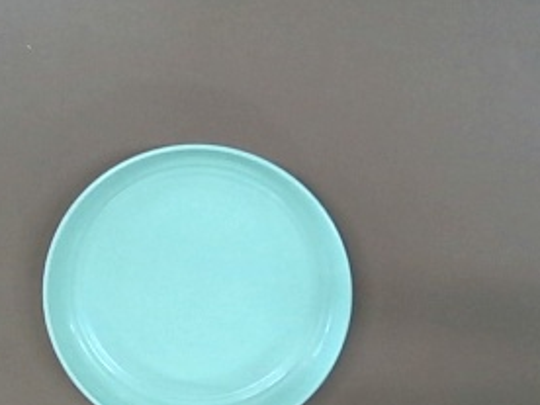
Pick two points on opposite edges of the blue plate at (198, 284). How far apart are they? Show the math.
Real span ≈ 19.8 cm
Edges: (44, 293), (351, 293)
Span in pixels = 351 - 44 = 307 px
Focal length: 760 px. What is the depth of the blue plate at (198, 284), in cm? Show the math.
Depth = focal length * real span / span in pixels = 760 * 19.8 / 307 = 49.0 cm
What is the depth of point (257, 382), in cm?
51.8
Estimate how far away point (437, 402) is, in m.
0.523
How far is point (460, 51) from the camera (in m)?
0.475
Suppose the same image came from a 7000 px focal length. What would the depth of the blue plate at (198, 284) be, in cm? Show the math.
Depth = focal length * real span / span in pixels = 7000 * 19.8 / 307 = 451.5 cm
